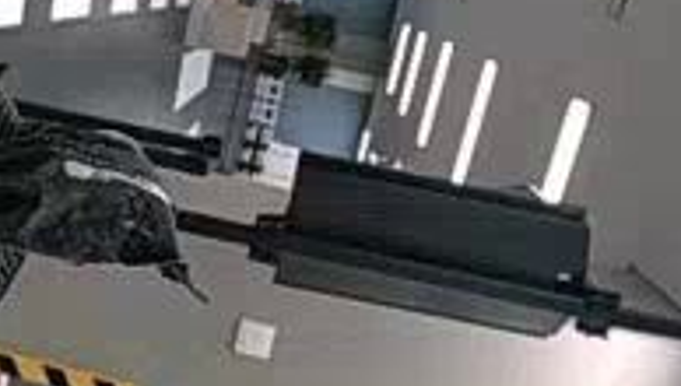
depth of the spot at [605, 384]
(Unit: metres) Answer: 2.625 metres
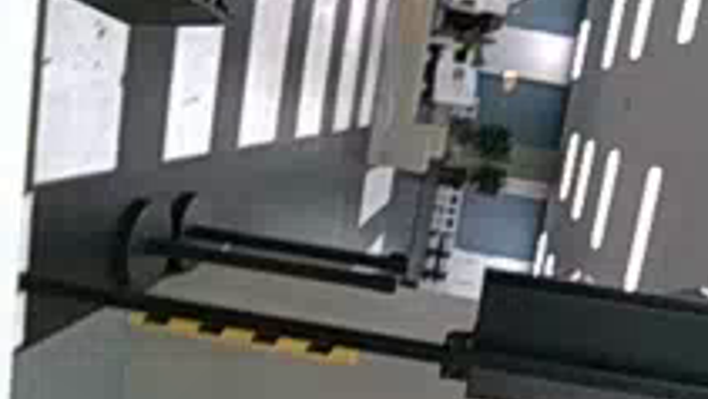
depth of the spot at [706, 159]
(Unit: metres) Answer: 4.914 metres
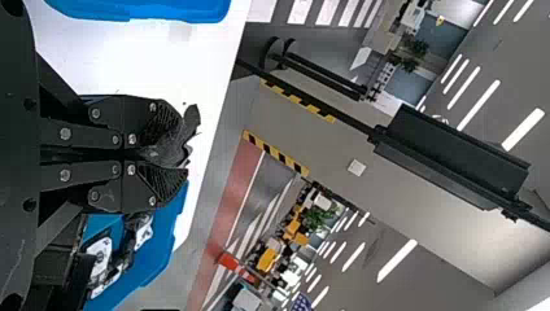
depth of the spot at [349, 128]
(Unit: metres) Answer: 2.378 metres
